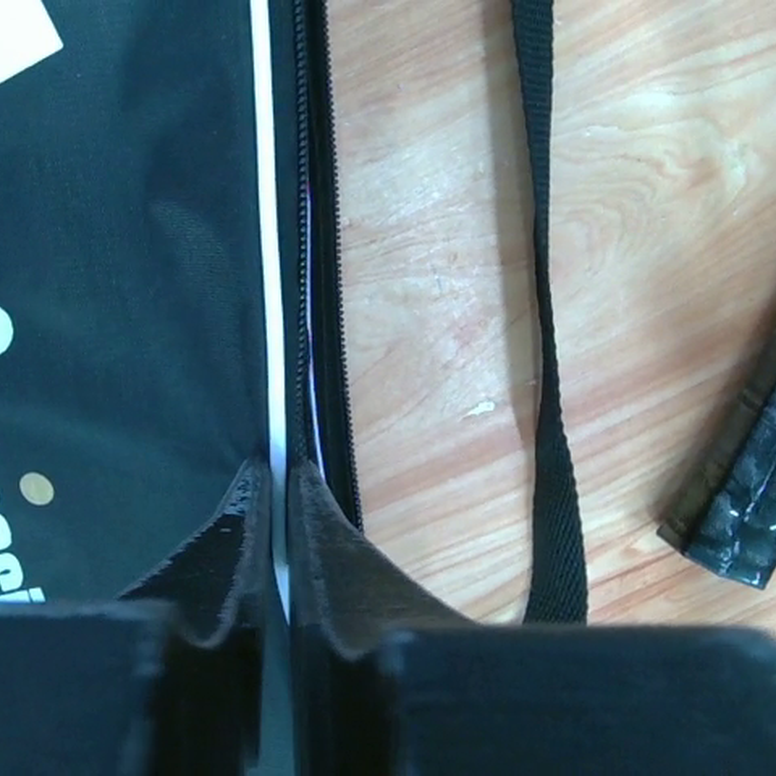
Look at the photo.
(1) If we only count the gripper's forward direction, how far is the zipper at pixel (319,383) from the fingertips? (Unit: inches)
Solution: 1.5 inches
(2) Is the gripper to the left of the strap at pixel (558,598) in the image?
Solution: yes
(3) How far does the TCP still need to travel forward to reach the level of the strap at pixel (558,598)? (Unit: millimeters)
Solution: 5 millimeters
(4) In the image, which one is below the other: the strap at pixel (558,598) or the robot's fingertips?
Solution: the strap at pixel (558,598)
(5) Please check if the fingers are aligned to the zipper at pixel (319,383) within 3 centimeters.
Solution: yes
